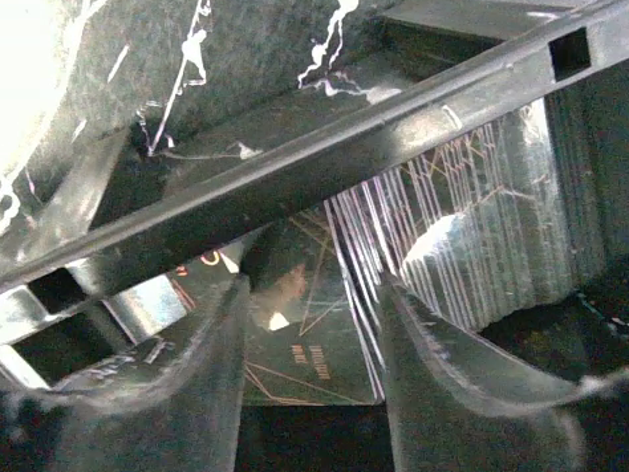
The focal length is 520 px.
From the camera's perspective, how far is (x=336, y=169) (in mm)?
89

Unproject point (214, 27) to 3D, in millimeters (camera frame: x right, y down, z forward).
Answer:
(-28, -57, 141)

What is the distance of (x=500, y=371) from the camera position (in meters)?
0.08

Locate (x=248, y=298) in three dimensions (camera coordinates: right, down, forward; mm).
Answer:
(-17, 17, 139)

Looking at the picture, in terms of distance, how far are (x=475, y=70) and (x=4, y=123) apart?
0.408ft

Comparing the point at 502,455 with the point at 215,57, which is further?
the point at 215,57

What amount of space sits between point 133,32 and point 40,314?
0.08 metres

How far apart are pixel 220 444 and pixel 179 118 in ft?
0.30

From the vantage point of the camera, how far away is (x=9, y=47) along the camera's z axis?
0.13 m

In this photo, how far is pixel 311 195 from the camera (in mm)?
91

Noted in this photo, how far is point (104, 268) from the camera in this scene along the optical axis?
0.09 m

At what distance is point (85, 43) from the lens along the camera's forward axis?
5.36 inches

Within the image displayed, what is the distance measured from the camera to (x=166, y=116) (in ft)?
0.49

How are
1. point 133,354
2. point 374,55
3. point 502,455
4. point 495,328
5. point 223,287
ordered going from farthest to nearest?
point 495,328 > point 374,55 > point 223,287 > point 133,354 > point 502,455

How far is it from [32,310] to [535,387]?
8.8cm

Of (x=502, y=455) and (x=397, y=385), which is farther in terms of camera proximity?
(x=397, y=385)

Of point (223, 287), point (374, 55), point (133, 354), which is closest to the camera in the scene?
point (133, 354)

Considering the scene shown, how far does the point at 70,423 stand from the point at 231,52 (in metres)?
0.12

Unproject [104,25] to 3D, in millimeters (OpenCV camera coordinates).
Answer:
(-55, -55, 135)

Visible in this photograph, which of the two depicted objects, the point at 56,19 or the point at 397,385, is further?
the point at 56,19

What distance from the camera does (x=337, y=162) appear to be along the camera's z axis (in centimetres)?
8.8

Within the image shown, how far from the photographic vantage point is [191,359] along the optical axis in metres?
0.09

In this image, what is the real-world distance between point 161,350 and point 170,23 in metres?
0.09
